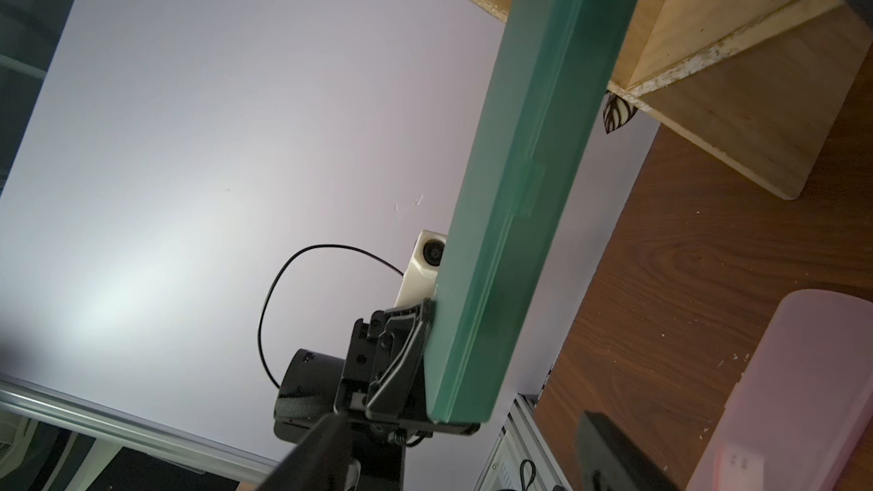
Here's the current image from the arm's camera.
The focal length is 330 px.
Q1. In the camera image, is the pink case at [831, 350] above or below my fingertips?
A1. above

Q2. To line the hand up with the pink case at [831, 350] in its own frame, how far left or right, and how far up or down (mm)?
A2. 284 millimeters to the right / 93 millimeters down

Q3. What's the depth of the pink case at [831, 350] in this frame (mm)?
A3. 254 millimeters

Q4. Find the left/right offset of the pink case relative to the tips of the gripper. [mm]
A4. 284 millimeters to the right

